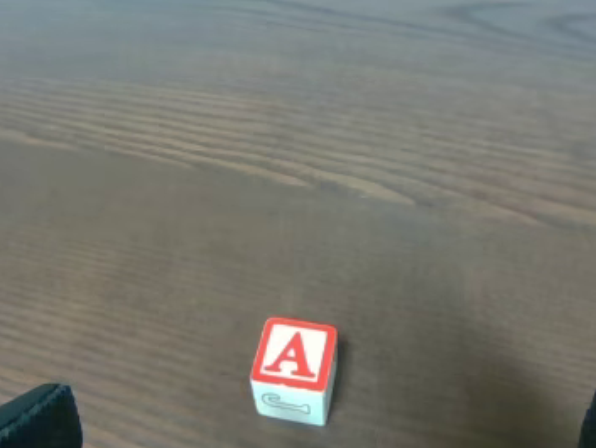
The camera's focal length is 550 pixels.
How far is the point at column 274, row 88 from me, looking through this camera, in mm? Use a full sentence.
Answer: From where the picture was taken, the point at column 274, row 88 is about 405 mm away.
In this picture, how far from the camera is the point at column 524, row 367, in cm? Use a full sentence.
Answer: From the viewpoint of this photo, the point at column 524, row 367 is 24.3 cm away.
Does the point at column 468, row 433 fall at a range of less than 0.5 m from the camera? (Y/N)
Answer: Y
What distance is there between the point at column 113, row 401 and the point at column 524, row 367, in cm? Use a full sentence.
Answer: Measured in 3D, the distance from the point at column 113, row 401 to the point at column 524, row 367 is 18.3 cm.
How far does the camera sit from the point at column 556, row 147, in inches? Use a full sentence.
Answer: The range from the camera to the point at column 556, row 147 is 13.6 in.
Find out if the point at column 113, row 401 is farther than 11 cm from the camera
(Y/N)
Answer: Y
